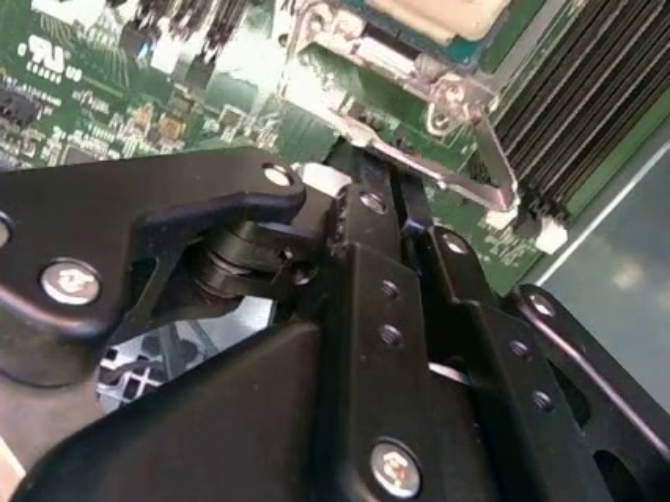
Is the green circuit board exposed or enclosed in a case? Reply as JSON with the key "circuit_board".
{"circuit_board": "exposed"}
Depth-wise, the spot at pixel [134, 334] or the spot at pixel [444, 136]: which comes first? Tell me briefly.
Closer: the spot at pixel [134, 334]
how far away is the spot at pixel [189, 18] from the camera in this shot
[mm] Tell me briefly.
About 175 millimeters.
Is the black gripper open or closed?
Closed or nearly closed
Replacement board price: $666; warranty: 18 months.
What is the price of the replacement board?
The replacement board costs $666.
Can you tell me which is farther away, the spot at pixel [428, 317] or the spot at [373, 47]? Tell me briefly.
My answer is the spot at [373, 47].
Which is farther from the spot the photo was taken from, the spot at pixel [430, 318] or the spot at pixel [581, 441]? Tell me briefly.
Probably the spot at pixel [430, 318].
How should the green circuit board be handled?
Gently, by its edges
